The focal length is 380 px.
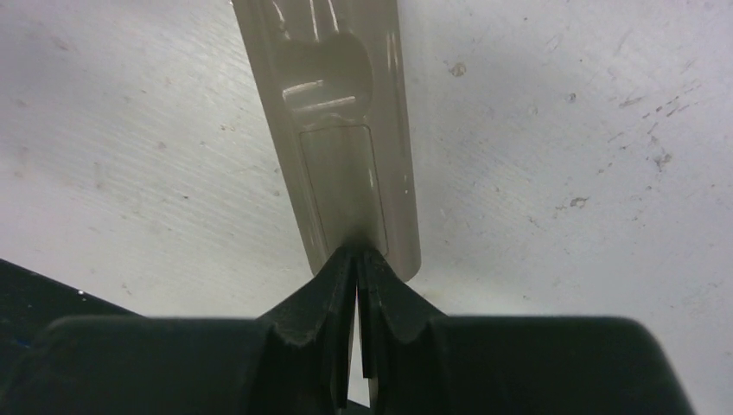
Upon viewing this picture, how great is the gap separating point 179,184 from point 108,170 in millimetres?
31

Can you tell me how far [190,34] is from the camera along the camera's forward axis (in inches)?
5.25

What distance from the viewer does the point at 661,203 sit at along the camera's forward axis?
15.7cm

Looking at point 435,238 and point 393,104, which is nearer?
point 393,104

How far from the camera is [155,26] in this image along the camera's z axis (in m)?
0.133

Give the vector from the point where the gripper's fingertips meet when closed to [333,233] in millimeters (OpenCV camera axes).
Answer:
(-9, -8, 0)

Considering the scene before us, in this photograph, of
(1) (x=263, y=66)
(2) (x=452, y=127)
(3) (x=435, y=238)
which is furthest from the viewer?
(3) (x=435, y=238)

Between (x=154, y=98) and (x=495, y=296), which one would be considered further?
(x=495, y=296)

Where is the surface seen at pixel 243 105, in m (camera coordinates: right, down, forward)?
(-0.047, -0.039, 0.146)

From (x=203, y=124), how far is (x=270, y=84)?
4.3cm

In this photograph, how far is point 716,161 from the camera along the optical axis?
146 mm

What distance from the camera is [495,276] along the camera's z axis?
0.592ft

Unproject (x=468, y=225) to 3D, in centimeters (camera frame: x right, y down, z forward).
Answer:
(4.7, 0.8, 16.7)

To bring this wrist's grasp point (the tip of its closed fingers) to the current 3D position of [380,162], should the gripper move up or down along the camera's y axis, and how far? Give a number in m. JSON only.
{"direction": "up", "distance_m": 0.034}

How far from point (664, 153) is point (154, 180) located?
0.694 feet

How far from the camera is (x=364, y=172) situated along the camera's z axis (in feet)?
0.451

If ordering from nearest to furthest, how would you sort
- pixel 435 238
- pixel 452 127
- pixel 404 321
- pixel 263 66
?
1. pixel 404 321
2. pixel 263 66
3. pixel 452 127
4. pixel 435 238

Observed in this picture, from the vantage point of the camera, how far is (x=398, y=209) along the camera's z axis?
149 millimetres

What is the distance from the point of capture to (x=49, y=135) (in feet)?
0.512

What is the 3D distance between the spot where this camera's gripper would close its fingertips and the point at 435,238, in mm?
42

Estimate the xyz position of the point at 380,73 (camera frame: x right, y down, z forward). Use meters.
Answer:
(0.006, -0.044, 0.123)

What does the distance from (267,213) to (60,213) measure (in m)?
0.101

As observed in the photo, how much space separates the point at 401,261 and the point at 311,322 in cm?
8.8

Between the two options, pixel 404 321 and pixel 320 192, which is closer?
pixel 404 321

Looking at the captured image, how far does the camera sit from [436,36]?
0.425ft

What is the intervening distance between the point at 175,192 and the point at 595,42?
175 millimetres

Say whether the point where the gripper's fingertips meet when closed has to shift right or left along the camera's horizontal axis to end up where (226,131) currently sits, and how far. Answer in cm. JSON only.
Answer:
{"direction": "left", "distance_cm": 5.2}
